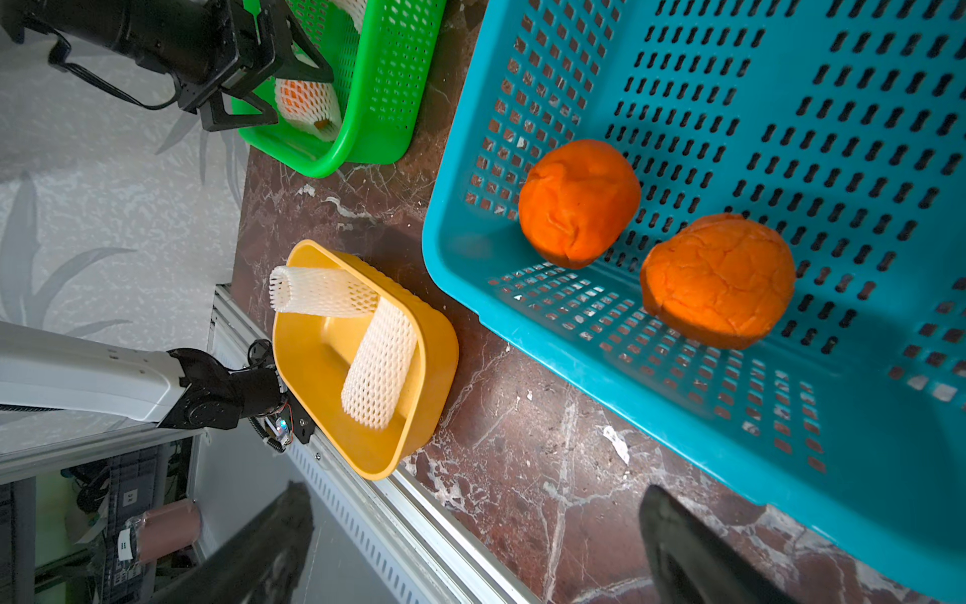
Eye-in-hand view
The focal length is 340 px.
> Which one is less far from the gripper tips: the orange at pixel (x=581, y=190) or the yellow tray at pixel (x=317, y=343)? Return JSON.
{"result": "orange"}
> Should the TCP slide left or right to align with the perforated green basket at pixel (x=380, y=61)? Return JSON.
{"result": "left"}
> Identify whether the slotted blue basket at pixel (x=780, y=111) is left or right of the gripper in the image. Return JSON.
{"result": "right"}
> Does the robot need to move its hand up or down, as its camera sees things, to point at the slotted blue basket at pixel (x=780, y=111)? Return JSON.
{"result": "up"}
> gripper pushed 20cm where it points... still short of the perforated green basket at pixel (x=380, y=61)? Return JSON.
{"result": true}
